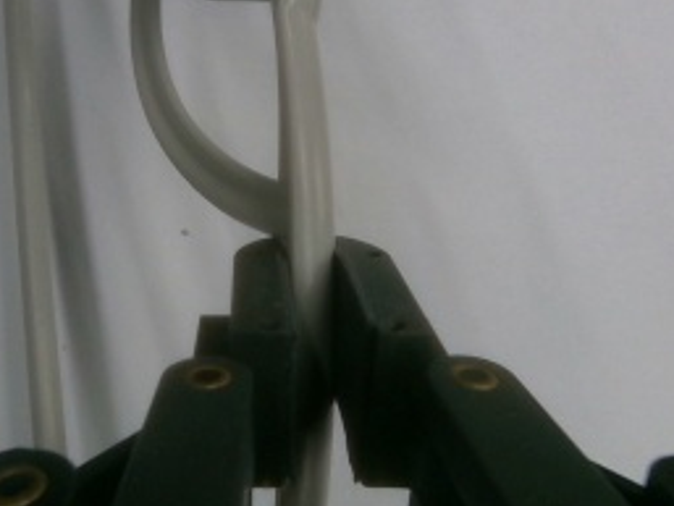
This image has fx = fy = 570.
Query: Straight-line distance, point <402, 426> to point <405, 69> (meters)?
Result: 0.208 m
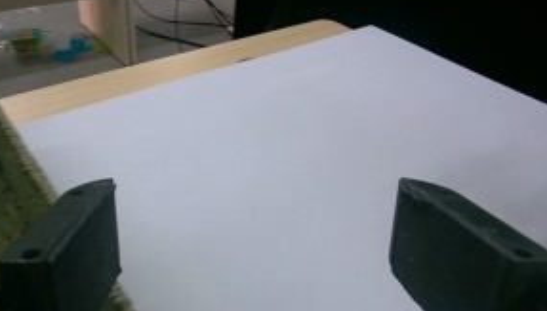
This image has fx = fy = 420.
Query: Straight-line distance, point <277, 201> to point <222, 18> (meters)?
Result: 1.708 m
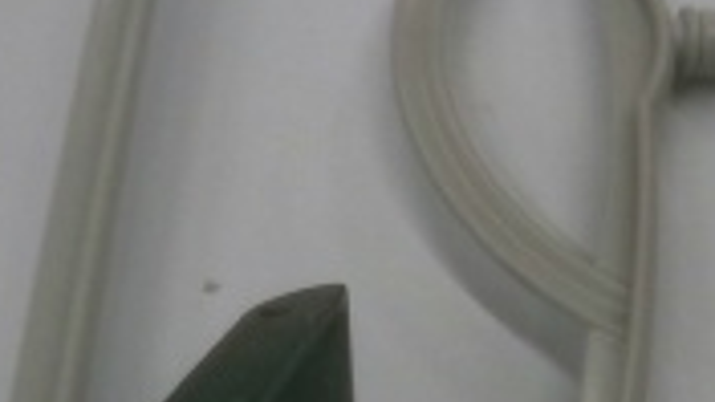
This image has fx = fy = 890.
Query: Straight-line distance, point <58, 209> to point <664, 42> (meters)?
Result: 0.118 m
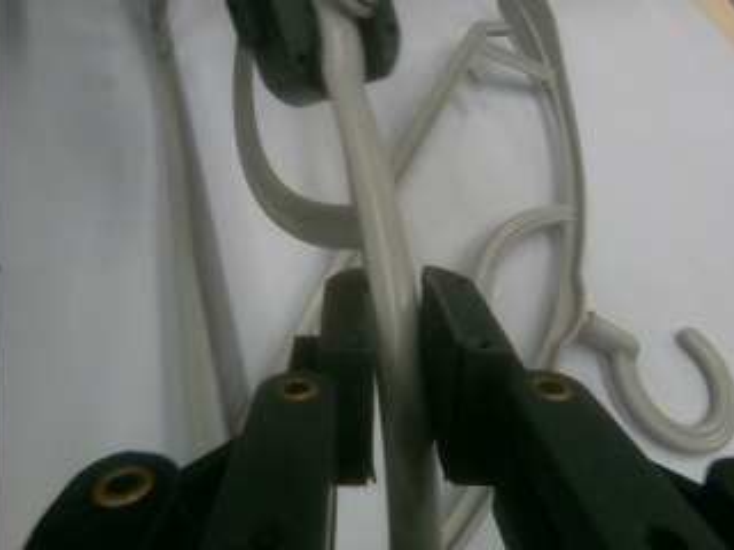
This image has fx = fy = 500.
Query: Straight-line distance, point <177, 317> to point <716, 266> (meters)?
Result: 0.275 m
